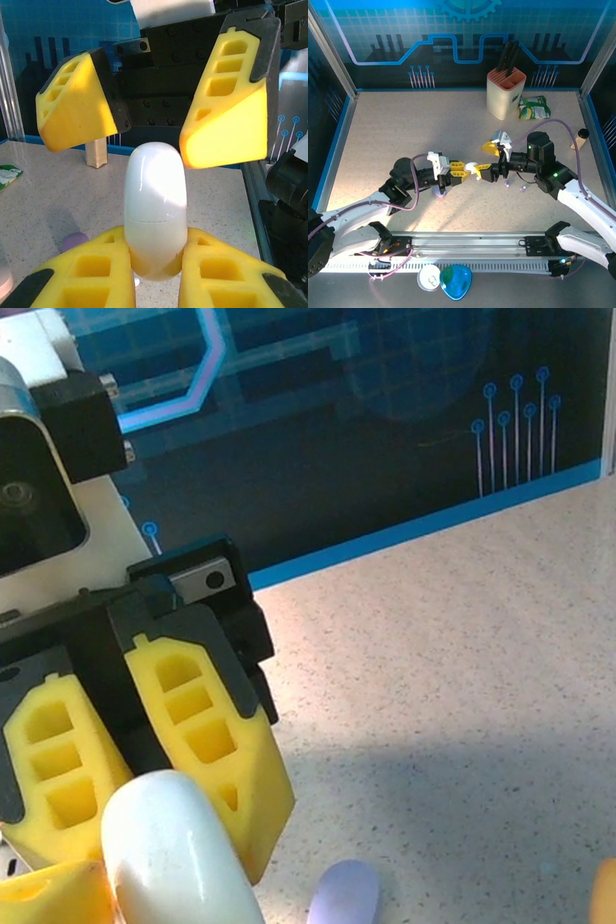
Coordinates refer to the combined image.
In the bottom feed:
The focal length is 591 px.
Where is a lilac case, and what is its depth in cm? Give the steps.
Position in the image: (344, 907)
Edges: (311, 901), (377, 918)
Apparent size = √((377 − 311)² + (918 − 901)²) = 68 px
Physical size ≈ 4.1 cm
Distance from the camera = focal length × physical size / apparent size = 591 × 4.1 / 68 = 35.6 cm
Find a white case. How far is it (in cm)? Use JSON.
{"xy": [189, 923], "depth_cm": 9.3}
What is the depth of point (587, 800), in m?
0.41
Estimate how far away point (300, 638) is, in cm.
62.1
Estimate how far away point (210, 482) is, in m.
0.69
